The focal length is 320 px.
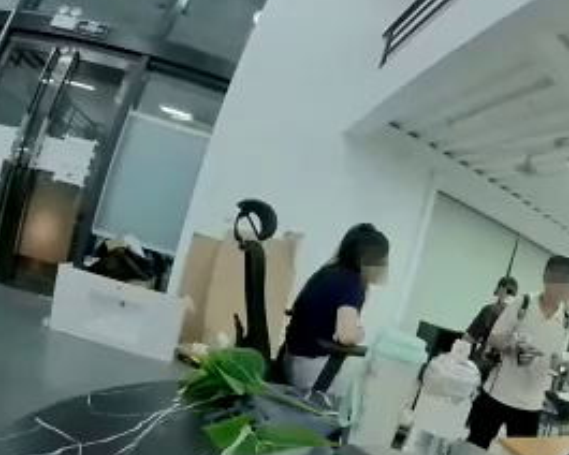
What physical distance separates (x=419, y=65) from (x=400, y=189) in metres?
1.61

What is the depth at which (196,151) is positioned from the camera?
3354 millimetres

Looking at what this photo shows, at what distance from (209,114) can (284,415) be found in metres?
3.41

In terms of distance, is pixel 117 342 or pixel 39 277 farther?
pixel 39 277

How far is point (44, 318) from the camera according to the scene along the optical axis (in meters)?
2.42

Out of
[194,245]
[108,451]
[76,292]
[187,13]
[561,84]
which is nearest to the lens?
[108,451]

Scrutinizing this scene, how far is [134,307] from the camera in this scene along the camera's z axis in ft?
7.99

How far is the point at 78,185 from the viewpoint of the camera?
310.3 centimetres

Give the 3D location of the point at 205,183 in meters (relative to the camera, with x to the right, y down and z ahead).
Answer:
(-0.724, -0.409, 3.008)

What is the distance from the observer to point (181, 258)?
2.95 meters

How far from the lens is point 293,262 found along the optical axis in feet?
10.14

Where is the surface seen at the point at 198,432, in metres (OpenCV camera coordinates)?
(-0.132, 0.287, 0.403)

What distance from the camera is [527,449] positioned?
99.7cm

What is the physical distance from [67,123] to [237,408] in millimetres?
3676

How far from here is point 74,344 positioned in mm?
2139

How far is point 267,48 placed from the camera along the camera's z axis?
316.2 cm

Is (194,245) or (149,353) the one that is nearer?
(149,353)

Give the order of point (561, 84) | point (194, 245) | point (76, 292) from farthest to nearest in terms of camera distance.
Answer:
point (194, 245) > point (76, 292) > point (561, 84)

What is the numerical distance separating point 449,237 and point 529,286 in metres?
1.78

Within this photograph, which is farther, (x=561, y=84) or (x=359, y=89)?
(x=359, y=89)

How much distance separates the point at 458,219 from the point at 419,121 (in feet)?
4.70

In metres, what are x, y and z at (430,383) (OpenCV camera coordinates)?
(0.211, 0.223, 0.403)

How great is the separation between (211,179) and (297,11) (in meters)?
2.00
